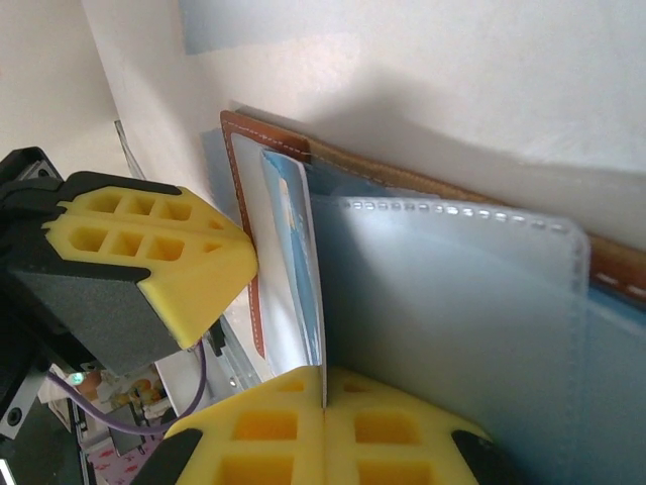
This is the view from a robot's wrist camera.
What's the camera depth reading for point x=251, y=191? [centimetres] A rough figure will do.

Roughly 13 centimetres.

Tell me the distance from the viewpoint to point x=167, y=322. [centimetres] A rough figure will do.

13 centimetres or so.

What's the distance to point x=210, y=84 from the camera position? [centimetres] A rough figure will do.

Point x=210, y=84 sits about 14 centimetres away.

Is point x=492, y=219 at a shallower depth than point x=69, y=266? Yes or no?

Yes

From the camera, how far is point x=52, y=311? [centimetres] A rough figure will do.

Somewhere near 12 centimetres.

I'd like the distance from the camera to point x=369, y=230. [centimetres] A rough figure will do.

Roughly 7 centimetres from the viewpoint.

